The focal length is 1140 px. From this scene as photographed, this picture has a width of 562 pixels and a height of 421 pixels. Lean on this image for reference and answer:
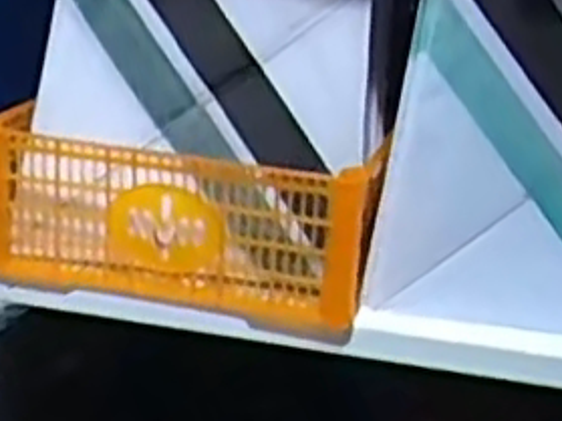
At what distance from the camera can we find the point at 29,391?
1.50m

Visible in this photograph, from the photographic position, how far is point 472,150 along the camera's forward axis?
112.3 cm

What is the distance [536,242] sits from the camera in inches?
44.77

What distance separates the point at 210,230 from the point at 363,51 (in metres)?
0.24

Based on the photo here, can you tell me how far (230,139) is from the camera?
1187mm

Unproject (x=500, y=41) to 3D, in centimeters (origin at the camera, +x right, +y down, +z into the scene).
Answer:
(20.7, -16.0, 105.6)

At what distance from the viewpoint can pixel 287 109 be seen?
1163 mm

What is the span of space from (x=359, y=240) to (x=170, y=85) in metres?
0.26

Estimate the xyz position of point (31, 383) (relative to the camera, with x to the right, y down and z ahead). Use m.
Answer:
(-0.314, 0.218, 1.495)

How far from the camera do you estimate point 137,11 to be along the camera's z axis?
118.7cm

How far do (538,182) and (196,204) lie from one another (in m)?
0.34

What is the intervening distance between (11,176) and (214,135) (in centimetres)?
21.0

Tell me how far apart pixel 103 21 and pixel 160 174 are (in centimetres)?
17.8

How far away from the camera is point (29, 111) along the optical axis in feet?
4.06

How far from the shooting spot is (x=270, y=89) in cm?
116.4

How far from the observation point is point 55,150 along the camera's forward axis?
46.40 inches

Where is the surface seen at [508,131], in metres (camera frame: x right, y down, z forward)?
(0.224, -0.077, 1.100)

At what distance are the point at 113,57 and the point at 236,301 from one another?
0.29 meters
